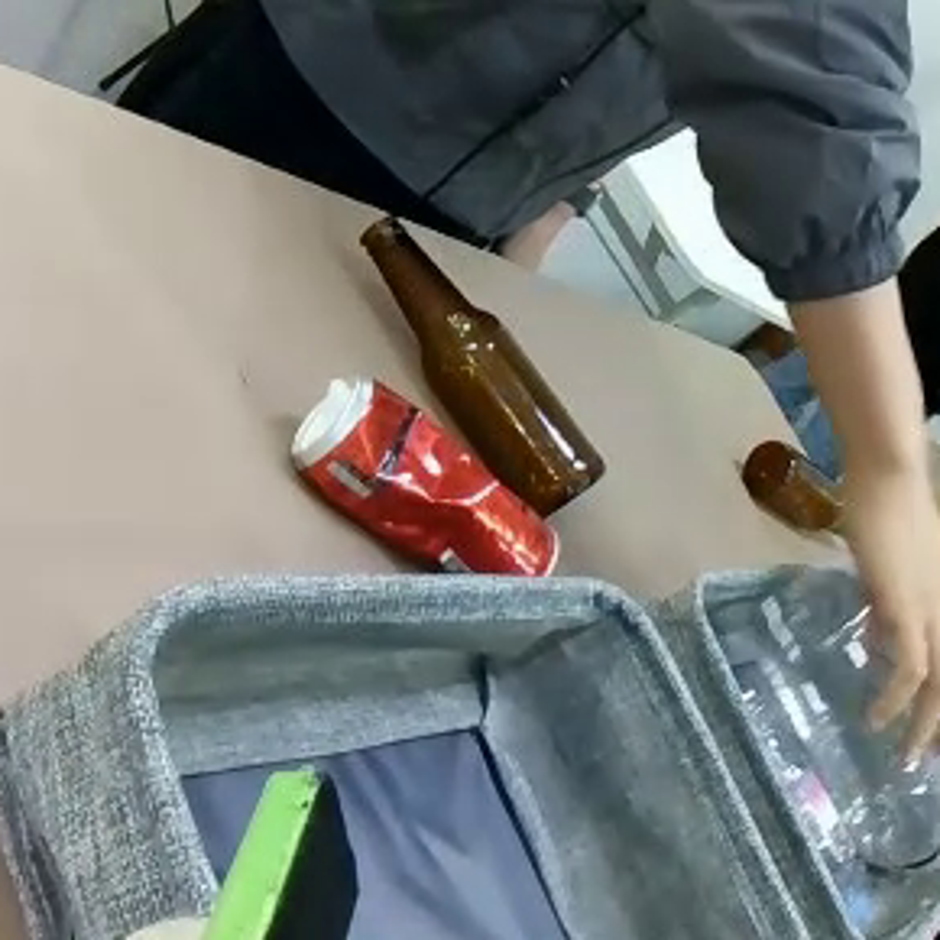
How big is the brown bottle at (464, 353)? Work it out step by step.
Real size ≈ 19.4 cm
Edge pixels: (371, 227), (571, 499)
Apparent size = √((571 − 371)² + (499 − 227)²) = 338 px
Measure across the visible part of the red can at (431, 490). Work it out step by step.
Real size ≈ 5.8 cm
Edge pixels: (389, 547), (465, 445)
Apparent size = √((465 − 389)² + (547 − 445)²) = 127 px
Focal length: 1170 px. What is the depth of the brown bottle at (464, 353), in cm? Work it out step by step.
Depth = focal length × real size / apparent size = 1170 × 19.4 / 338 = 67.2 cm
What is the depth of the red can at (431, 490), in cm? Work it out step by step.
Depth = focal length × real size / apparent size = 1170 × 5.8 / 127 = 53.4 cm
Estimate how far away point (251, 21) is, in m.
0.743
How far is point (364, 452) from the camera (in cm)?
49.6
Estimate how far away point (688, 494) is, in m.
0.885
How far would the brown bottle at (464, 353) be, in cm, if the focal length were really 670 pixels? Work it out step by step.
Depth = focal length × real size / apparent size = 670 × 19.4 / 338 = 38.5 cm
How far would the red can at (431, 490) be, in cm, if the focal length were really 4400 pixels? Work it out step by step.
Depth = focal length × real size / apparent size = 4400 × 5.8 / 127 = 200.9 cm
